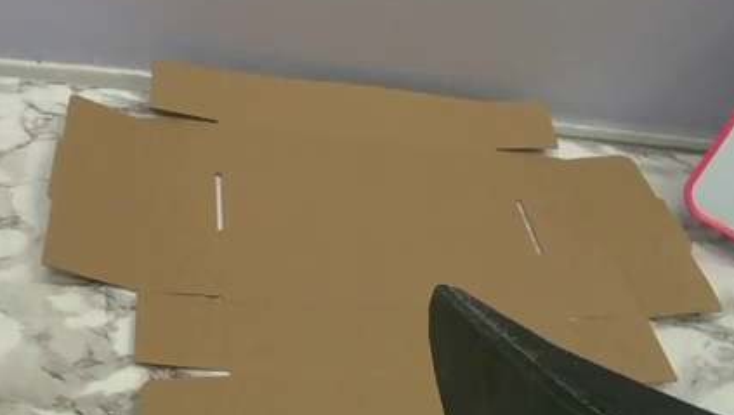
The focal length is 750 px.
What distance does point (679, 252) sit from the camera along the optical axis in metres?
0.67

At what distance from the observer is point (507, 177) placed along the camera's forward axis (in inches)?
27.01

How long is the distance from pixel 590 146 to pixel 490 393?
0.68m

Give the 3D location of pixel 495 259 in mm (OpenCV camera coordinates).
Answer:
(95, 40, 607)

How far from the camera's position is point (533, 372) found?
10.4 cm

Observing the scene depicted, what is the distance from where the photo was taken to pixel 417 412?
0.48 meters

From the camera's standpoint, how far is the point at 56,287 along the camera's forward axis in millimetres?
469

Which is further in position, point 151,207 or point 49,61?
point 49,61

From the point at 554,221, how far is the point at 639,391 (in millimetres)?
574

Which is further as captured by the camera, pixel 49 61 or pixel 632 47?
pixel 632 47

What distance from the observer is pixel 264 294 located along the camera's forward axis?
1.696 feet

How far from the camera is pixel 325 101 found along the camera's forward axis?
67.9cm

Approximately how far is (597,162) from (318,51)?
0.904 feet

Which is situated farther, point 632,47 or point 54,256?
point 632,47

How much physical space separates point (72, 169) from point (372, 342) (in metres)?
0.25

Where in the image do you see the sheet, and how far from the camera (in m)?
(332, 252), 0.563 m

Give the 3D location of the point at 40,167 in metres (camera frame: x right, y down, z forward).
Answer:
(-0.247, -0.030, 0.538)

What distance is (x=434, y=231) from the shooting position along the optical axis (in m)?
0.61
